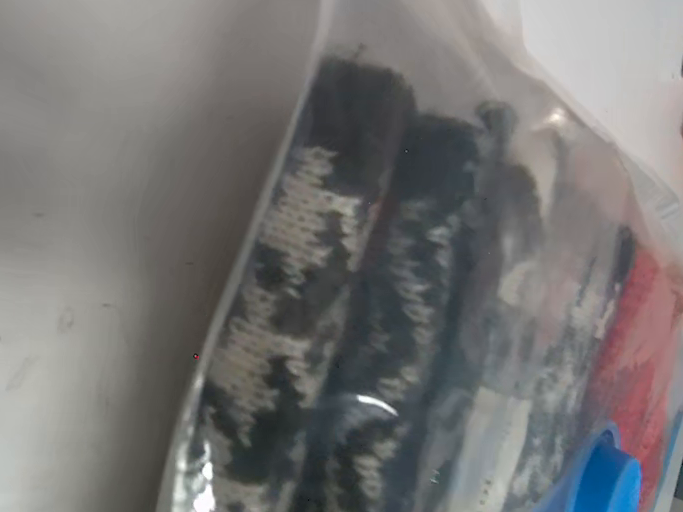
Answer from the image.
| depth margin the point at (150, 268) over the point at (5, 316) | 0.024 m |
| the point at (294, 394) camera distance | 0.124 m |
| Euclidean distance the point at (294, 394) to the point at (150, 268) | 0.037 m |
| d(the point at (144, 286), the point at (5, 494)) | 0.044 m |
